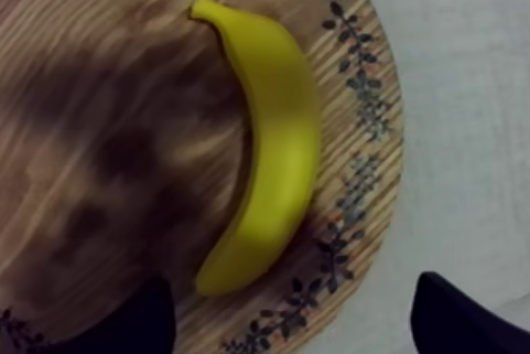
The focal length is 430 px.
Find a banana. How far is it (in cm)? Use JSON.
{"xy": [266, 56], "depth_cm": 21.0}
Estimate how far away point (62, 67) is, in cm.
21.5
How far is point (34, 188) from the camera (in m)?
0.217
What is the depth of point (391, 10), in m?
0.241
